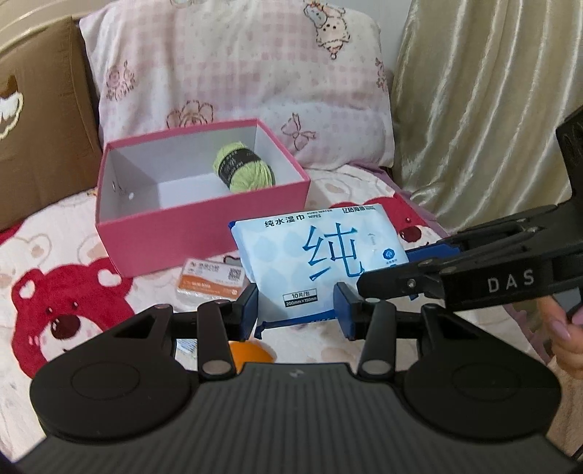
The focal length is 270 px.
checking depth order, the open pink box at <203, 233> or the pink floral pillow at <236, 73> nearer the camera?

The open pink box

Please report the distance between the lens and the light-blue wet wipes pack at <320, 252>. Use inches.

6.4 in

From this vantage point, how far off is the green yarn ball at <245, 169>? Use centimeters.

43.1 cm

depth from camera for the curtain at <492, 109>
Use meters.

0.526 m

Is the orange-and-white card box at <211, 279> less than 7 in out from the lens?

No

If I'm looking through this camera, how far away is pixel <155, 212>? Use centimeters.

27.6 cm

